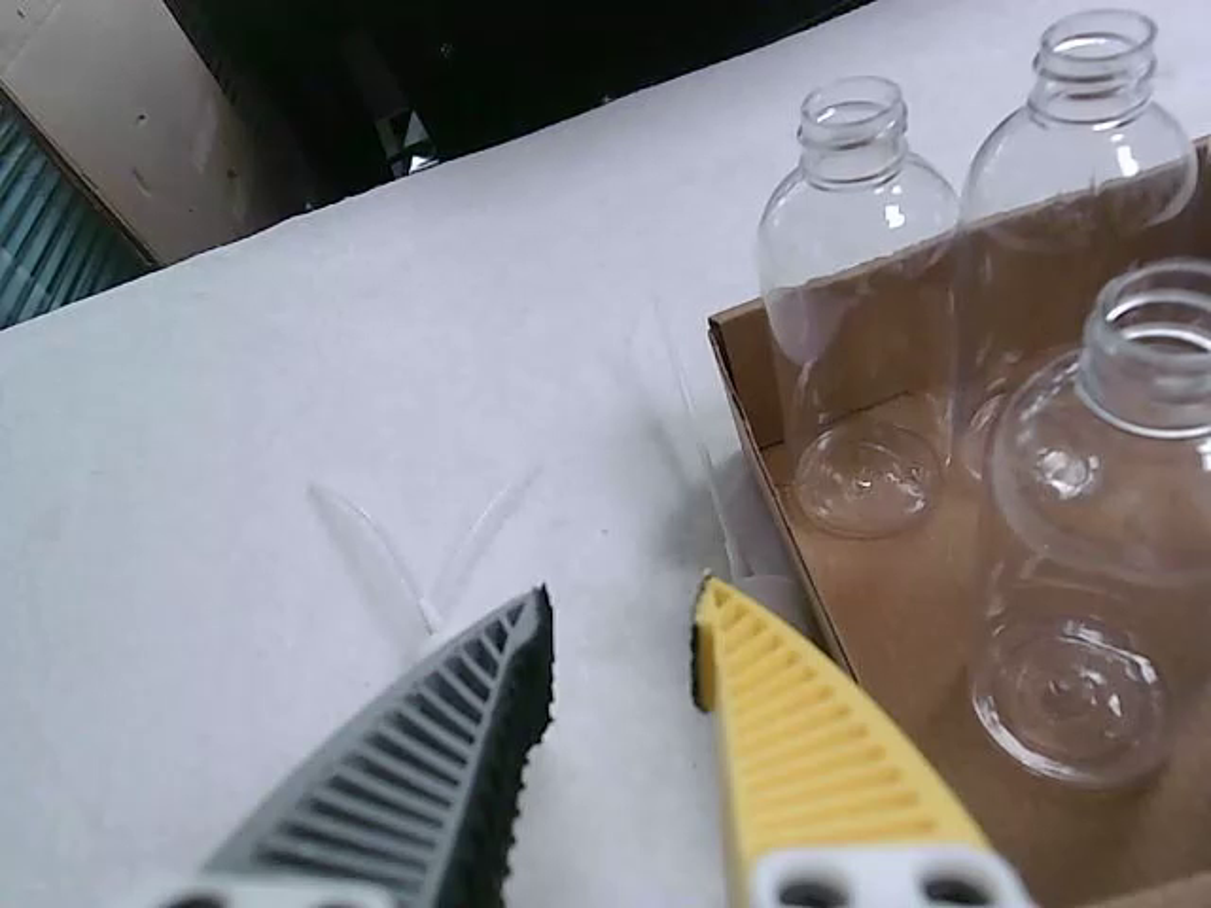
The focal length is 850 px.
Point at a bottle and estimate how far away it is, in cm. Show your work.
Position in the image: (859, 331)
Edge pixels: (764, 303), (948, 310)
Size in pixels = sqrt((948 - 764)^2 + (310 - 303)^2) = 184 px
Physical size: about 4.1 cm
Distance from the camera = focal length * physical size / size in pixels = 850 * 4.1 / 184 = 18.9 cm
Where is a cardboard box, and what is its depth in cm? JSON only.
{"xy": [894, 613], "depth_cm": 21.2}
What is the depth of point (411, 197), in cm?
41.4
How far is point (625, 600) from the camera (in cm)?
23.7
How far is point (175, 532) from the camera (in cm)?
30.7
